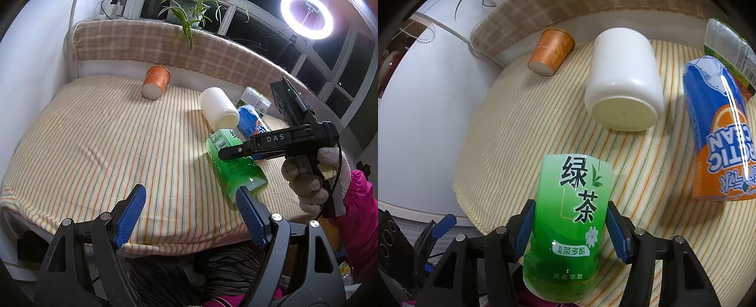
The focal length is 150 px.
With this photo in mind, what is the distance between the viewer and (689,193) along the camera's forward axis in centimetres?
9.7

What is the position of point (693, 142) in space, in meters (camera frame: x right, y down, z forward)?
(0.125, -0.022, 0.105)

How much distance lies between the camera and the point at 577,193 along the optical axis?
0.311 feet

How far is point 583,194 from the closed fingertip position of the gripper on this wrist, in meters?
0.04

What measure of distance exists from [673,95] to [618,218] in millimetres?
153

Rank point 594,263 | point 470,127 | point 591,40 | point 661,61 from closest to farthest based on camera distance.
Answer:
point 594,263 → point 661,61 → point 591,40 → point 470,127

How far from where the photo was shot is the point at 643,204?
0.12m

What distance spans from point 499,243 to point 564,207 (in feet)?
0.15

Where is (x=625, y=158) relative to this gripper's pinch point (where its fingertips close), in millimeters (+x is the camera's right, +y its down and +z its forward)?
(56, -42, 6)

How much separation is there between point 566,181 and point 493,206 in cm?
17.2

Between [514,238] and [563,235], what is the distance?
0.108ft

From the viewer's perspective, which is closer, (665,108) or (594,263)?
(594,263)

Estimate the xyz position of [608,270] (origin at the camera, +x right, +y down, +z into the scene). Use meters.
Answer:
(0.039, 0.103, 0.110)

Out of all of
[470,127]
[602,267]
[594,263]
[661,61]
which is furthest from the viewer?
[470,127]

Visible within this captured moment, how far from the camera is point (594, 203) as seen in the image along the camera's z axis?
0.314 ft

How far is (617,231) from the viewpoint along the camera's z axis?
7.9 cm

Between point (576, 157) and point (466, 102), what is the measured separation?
0.50 metres

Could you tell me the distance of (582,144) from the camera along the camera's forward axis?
0.16 metres

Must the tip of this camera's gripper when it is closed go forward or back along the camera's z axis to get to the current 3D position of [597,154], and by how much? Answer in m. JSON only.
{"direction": "forward", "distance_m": 0.021}

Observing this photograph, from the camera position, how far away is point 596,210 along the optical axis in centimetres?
9.5

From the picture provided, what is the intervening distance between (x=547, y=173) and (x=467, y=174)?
29.1 centimetres

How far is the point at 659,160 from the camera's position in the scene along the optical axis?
4.70 inches

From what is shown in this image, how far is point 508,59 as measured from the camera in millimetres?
355

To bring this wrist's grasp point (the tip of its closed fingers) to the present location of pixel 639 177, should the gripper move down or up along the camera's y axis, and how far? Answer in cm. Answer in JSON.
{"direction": "up", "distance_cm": 2.4}

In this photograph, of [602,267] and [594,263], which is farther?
[602,267]

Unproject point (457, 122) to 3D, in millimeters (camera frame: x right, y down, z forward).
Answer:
(-385, -145, 388)

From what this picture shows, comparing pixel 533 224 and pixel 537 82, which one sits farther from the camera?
pixel 537 82
